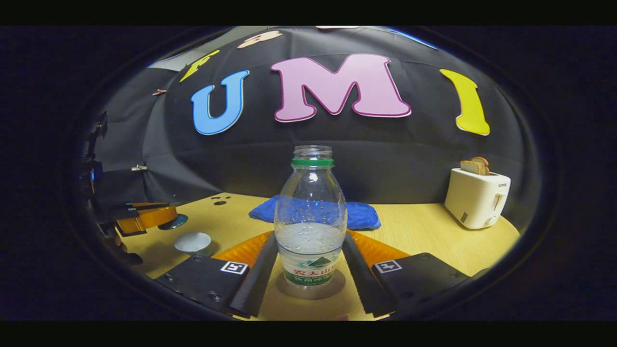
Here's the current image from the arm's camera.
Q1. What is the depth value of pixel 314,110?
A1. 18.5 inches

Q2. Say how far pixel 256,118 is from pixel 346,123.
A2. 13.2 inches

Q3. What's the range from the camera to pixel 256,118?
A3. 21.1 inches

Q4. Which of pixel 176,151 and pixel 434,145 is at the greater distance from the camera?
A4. pixel 176,151

